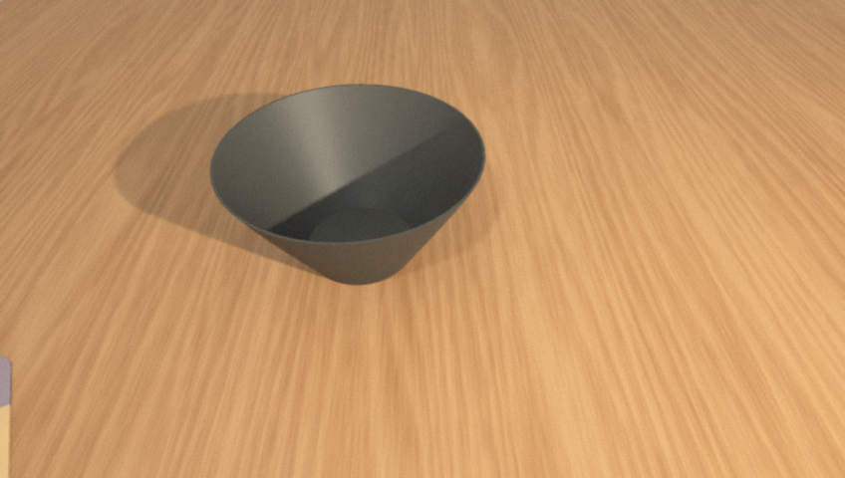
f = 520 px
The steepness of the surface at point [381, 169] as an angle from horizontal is 61°.
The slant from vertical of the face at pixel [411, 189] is 29°.
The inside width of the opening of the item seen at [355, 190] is 12 centimetres.
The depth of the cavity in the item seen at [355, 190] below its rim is 6 centimetres.
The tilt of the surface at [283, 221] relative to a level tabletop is 61°.
